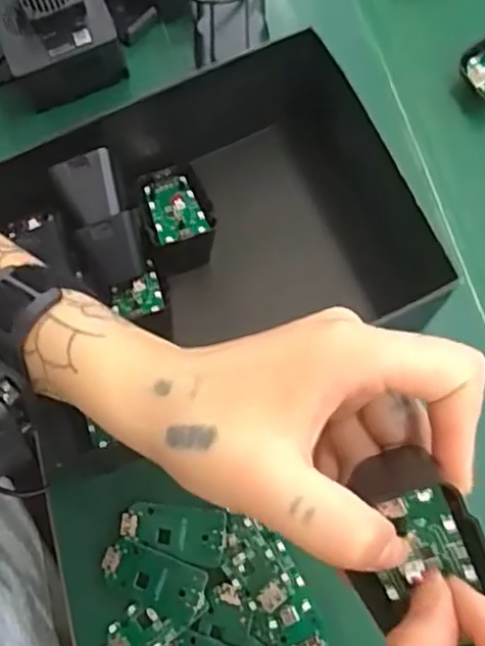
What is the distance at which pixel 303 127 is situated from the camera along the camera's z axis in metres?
0.443

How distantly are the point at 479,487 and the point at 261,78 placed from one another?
11.43 inches

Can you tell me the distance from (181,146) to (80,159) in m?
0.080

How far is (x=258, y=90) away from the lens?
1.355 feet

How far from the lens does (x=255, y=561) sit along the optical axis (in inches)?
14.68

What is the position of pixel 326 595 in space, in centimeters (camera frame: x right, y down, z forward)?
(4.8, 15.7, 36.8)

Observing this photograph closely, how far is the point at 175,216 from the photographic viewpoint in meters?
0.414

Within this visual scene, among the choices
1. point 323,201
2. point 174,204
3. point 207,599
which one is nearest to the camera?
point 207,599

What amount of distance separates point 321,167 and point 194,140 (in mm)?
91

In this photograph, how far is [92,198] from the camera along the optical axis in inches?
15.82

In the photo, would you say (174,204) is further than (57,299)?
Yes

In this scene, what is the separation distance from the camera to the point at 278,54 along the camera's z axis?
388 mm

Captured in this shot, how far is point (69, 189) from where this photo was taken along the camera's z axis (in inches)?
15.52

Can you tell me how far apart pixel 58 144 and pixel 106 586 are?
266mm

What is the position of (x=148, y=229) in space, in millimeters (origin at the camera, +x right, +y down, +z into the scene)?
(-59, -59, 403)

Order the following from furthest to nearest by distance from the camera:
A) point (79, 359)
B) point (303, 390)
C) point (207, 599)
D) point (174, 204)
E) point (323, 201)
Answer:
point (323, 201) > point (174, 204) > point (207, 599) > point (79, 359) > point (303, 390)

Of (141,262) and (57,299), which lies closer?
(57,299)

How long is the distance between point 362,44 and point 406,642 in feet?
1.434

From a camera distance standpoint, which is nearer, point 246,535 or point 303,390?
point 303,390

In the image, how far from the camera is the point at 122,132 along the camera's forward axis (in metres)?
0.396

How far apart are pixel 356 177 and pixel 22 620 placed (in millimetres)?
370

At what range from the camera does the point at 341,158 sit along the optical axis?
1.473 feet

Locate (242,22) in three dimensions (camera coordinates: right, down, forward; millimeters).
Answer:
(0, -219, 473)
